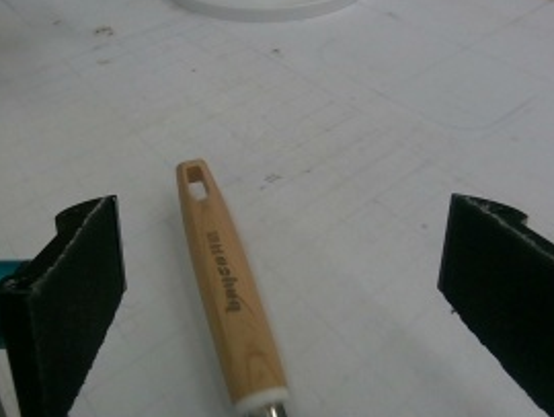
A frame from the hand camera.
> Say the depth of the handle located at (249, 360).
16.2 cm
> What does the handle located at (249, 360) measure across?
2.1 cm
